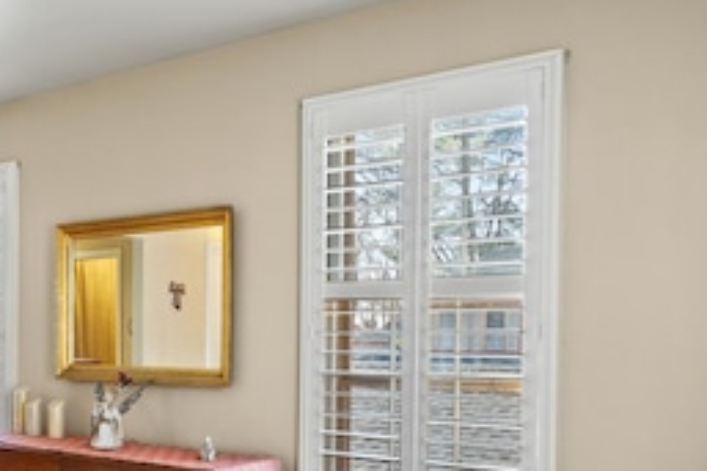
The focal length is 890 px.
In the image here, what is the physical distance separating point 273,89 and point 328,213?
24.7 inches

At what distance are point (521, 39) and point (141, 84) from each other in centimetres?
181

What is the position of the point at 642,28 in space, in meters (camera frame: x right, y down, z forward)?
(0.90, -0.65, 3.32)

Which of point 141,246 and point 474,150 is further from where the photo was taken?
point 141,246

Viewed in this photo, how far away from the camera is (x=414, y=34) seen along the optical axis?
3698mm

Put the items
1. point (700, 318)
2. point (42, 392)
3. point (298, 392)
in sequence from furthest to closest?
point (42, 392)
point (298, 392)
point (700, 318)

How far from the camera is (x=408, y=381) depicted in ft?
11.4

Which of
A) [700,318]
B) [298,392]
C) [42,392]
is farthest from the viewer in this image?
[42,392]

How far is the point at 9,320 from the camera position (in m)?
4.64

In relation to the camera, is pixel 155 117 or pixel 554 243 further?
pixel 155 117

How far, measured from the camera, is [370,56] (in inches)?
149

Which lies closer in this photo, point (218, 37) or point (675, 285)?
point (675, 285)

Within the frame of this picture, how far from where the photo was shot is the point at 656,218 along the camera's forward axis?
3217mm

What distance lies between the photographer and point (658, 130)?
325cm

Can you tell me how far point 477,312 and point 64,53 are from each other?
222cm

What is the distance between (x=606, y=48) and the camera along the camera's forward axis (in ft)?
11.0

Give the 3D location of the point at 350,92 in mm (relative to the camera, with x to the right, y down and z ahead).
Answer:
(-35, -560, 3767)

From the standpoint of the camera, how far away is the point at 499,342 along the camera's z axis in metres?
3.34

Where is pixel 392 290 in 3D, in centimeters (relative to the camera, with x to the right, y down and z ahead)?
(13, 22, 354)

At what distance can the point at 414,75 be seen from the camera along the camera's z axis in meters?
3.66

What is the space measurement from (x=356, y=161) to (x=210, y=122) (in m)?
0.80

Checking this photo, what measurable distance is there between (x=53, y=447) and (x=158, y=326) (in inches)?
29.6

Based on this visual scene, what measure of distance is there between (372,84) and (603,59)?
2.75 feet
